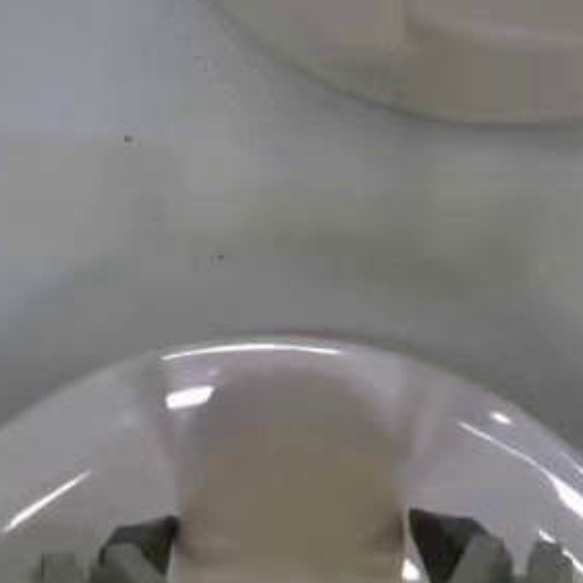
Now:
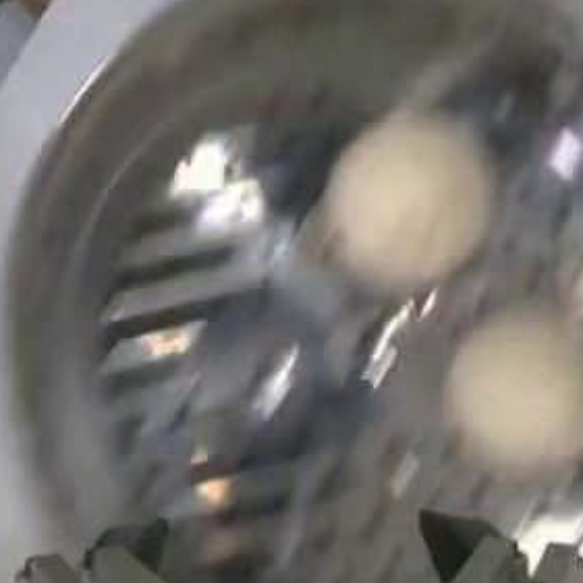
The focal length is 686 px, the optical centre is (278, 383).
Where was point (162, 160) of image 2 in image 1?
out of view
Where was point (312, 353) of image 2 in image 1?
out of view
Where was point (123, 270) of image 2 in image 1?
out of view
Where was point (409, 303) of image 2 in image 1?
out of view
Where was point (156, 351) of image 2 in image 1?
out of view
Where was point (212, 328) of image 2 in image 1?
out of view
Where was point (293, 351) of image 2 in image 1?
out of view
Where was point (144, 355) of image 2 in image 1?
out of view
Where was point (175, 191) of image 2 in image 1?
out of view
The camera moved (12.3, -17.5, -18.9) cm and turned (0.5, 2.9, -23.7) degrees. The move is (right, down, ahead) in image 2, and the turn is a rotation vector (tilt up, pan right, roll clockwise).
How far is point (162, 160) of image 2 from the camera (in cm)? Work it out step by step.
In image 1: out of view, so can't triangulate
Depth by eye: about 32.1 cm
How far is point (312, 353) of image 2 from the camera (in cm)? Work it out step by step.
In image 1: out of view, so can't triangulate
Depth by eye: about 32.9 cm
